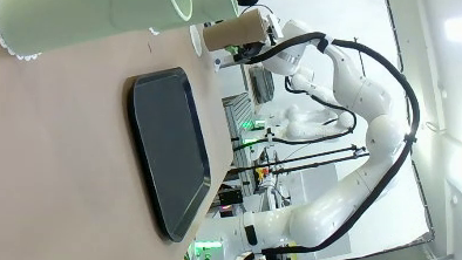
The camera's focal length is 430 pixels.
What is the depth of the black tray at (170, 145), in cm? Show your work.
Real size ≈ 28.2 cm
Edges: (152, 74), (189, 226)
Size in the image = √((189 - 152)² + (226 - 74)²) = 156 px
Depth = focal length · real size / size in the image = 430 · 28.2 / 156 = 77.7 cm
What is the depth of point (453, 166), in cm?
372.9
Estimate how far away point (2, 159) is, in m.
0.317
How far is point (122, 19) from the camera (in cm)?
31.1
